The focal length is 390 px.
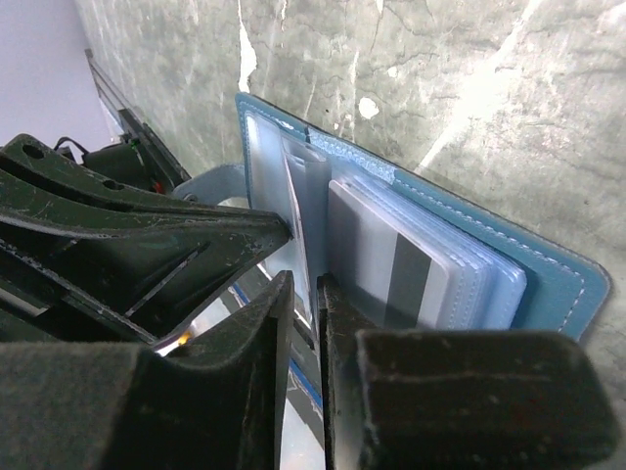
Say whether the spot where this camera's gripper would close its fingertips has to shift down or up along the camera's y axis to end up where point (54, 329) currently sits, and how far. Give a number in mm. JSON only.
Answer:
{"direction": "down", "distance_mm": 22}

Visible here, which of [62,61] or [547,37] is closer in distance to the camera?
[547,37]

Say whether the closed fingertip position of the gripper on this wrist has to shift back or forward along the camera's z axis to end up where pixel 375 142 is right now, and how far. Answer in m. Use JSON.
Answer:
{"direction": "back", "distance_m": 0.029}

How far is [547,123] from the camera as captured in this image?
0.249 ft

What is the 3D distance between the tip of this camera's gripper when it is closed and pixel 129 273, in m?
0.08

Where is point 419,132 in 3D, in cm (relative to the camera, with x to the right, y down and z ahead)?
(2.7, -2.7, 10.4)

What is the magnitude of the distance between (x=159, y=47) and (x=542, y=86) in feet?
0.90

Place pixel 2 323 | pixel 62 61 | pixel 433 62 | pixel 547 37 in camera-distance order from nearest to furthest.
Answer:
1. pixel 547 37
2. pixel 433 62
3. pixel 2 323
4. pixel 62 61

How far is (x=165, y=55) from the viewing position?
26.5 cm

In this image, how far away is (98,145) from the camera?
667mm

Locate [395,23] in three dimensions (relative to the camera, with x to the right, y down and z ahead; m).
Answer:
(0.019, -0.053, 0.098)

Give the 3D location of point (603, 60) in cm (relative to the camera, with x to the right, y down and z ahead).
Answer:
(4.8, -2.9, 6.5)

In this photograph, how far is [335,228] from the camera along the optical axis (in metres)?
0.14

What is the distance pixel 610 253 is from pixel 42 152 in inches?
7.90

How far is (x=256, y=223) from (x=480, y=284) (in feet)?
0.35

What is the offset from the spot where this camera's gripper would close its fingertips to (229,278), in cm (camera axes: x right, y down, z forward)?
(-3.9, 0.4, 2.8)

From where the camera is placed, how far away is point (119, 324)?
0.17m

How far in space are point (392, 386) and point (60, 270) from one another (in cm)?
16.1

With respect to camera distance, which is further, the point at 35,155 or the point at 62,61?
the point at 62,61

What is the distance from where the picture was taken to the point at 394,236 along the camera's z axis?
104 millimetres

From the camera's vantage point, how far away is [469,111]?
89mm

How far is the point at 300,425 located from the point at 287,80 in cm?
26.3

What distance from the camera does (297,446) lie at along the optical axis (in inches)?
13.33

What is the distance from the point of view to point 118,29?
0.36m

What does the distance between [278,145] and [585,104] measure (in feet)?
0.37

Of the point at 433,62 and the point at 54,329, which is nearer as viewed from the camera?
the point at 433,62

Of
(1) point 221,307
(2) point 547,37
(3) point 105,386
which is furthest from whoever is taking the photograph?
(1) point 221,307
